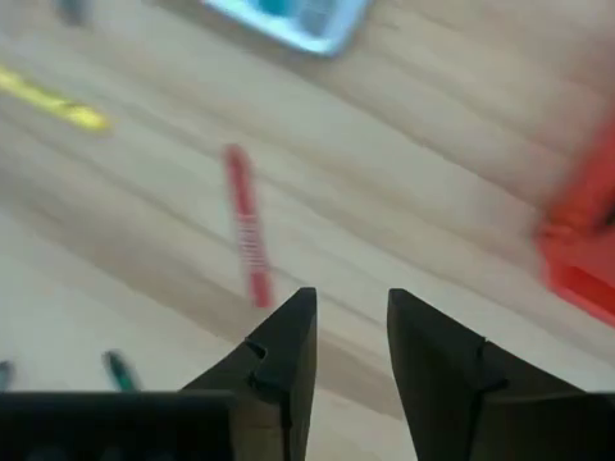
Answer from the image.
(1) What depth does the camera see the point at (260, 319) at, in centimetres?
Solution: 23.1 cm
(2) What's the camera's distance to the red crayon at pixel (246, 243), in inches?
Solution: 8.9 in
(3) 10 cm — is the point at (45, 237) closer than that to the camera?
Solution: nope
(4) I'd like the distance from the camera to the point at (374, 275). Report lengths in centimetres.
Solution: 22.0 cm
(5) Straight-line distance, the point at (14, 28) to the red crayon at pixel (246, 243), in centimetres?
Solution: 16.8 cm
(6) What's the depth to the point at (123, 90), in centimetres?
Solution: 22.1 cm
